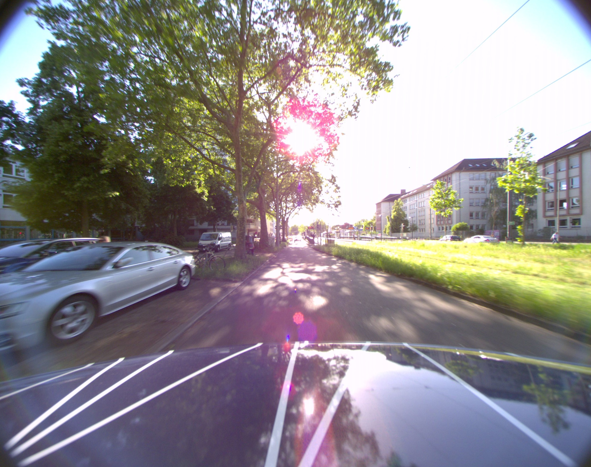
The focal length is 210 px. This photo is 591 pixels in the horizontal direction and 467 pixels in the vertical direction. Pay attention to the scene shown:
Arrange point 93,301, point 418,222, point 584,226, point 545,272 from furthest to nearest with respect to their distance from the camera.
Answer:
1. point 418,222
2. point 584,226
3. point 545,272
4. point 93,301

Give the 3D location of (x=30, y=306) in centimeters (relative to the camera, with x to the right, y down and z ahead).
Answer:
(-331, 91, 265)

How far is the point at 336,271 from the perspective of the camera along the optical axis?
954 cm

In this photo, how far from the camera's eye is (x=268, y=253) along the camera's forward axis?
1849 cm

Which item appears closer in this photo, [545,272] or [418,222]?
[545,272]

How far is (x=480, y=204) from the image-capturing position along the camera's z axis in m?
52.1

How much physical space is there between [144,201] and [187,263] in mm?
16118

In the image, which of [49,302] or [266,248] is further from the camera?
[266,248]

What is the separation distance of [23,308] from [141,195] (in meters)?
20.4

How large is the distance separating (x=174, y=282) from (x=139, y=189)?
60.1 ft

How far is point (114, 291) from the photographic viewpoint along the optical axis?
11.9 feet

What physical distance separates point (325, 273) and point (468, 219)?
198 ft

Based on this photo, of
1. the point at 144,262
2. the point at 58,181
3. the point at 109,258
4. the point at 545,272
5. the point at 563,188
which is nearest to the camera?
the point at 109,258

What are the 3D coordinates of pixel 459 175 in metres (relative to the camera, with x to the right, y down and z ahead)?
(40.97, -14.55, 52.13)

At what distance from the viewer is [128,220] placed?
34913 millimetres

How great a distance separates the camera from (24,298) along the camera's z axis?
275cm

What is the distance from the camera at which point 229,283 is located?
7078 mm

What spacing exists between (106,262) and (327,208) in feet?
72.3

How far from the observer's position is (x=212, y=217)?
36959 millimetres

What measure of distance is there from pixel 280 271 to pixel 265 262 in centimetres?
259

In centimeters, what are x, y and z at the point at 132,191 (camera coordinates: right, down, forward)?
(-1373, -351, 1801)

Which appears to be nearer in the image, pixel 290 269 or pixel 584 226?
pixel 290 269

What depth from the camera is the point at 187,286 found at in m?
5.93
